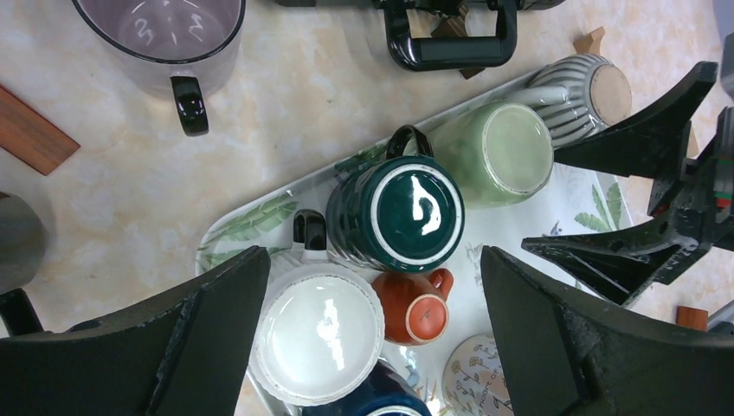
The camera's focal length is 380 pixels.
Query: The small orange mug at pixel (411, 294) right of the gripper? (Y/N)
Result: Y
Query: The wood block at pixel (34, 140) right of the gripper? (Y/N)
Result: N
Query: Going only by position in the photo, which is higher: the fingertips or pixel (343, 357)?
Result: the fingertips
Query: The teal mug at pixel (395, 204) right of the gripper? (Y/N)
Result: Y
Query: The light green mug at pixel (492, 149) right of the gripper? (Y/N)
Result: Y
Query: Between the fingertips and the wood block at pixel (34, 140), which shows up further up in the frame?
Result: the wood block at pixel (34, 140)
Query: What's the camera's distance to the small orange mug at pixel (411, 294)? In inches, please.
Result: 11.5 inches
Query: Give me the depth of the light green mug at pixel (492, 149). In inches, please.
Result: 11.0 inches
